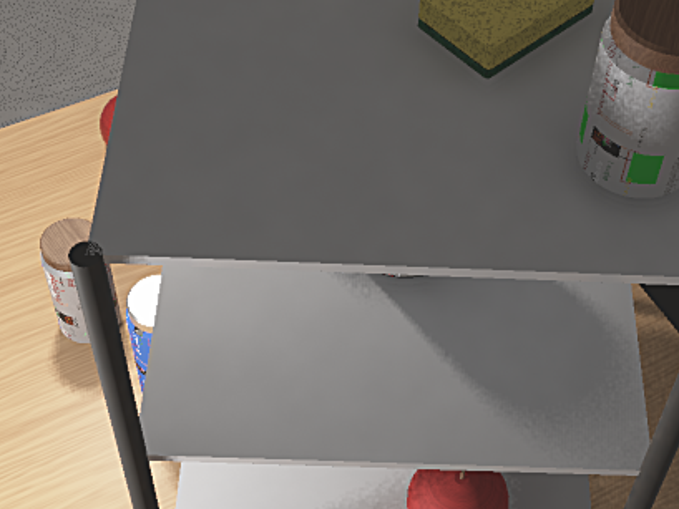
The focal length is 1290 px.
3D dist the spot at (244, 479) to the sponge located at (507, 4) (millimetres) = 455
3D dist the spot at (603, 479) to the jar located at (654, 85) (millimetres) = 710
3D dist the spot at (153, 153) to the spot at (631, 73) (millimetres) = 247
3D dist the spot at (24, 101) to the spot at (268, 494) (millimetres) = 1815
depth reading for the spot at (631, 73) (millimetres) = 598
